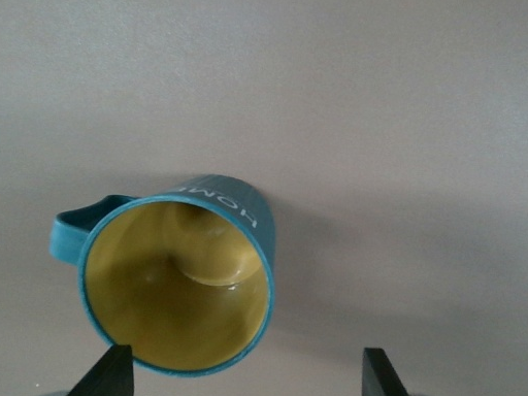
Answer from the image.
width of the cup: 0.083 m
